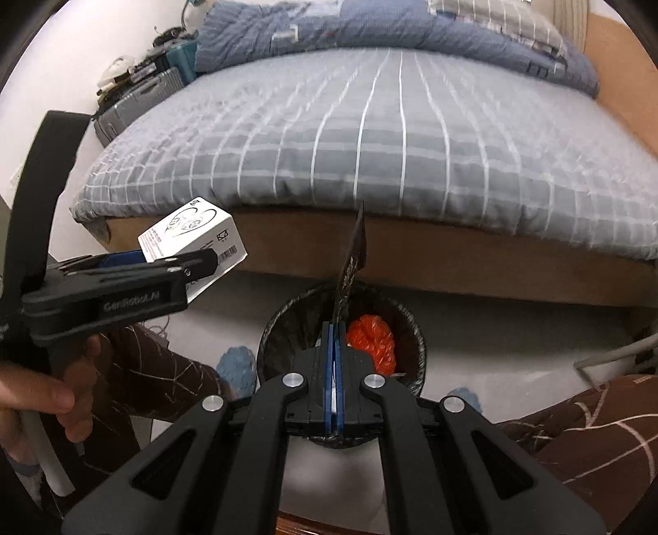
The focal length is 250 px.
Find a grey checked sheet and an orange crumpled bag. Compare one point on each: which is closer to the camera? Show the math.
Grey checked sheet: pixel (370, 136), depth ≈ 25.8 cm
Orange crumpled bag: pixel (372, 337), depth ≈ 45.3 cm
Depths: 25.8 < 45.3
Answer: grey checked sheet
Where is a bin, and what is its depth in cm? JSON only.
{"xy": [284, 329], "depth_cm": 46.3}
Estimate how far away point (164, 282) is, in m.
0.094
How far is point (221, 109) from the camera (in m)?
0.406
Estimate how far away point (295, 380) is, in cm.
7.7
